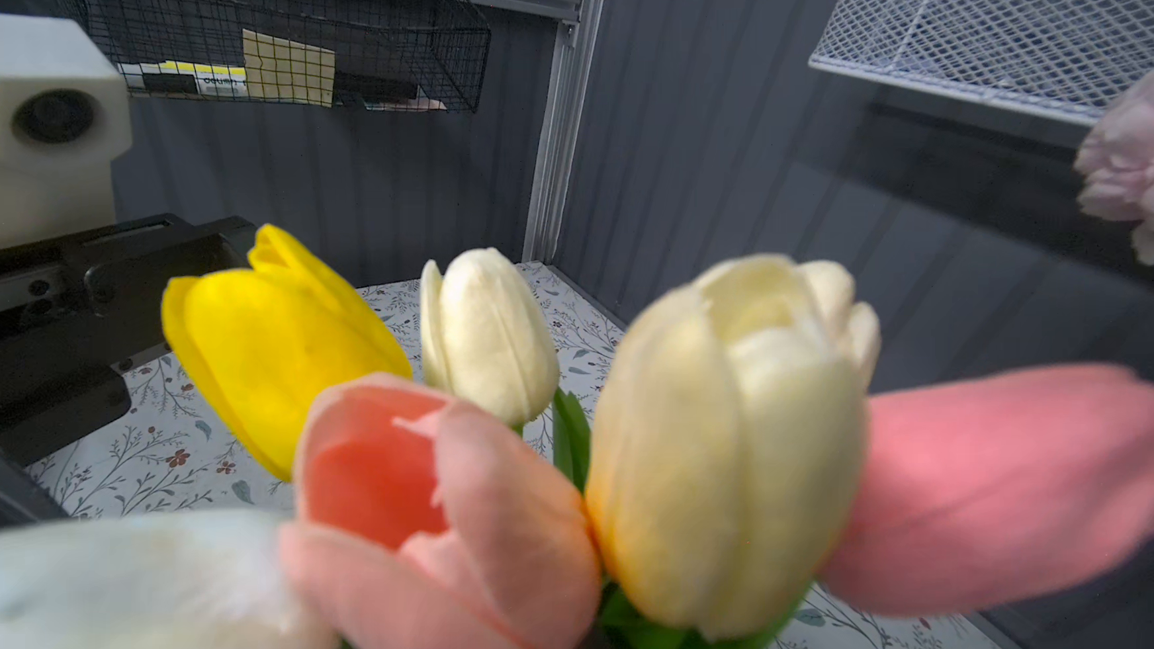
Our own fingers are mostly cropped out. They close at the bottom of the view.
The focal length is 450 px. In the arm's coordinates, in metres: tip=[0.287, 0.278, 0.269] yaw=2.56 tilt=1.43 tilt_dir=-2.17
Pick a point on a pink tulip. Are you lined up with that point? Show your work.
Pink tulip: pixel (1016, 483)
Where the gripper would land if lowered vertically: (516, 620)
Error right in the image ~ 0.054 m
Error up in the image ~ -0.010 m (measured in the arm's xy plane; from this camera angle, the point appears above the landing spot)
Image right, in the arm's axes = (cos(yaw), sin(yaw)) = (cos(2.56), sin(2.56)) = (-0.836, 0.549)
Image up, in the arm's axes = (-sin(yaw), cos(yaw)) = (-0.549, -0.836)
Move = error right * image right + error up * image up = 0.054 * (-0.836, 0.549) + (-0.010) * (-0.549, -0.836) = (-0.040, 0.038) m
Goal = tip + move = (0.287, 0.278) + (-0.040, 0.038) = (0.247, 0.316) m
Length of the move = sqrt((-0.040)**2 + 0.038**2) = 0.055 m
Lined up (within 0.02 m)? 0.055 >= 0.02, so no
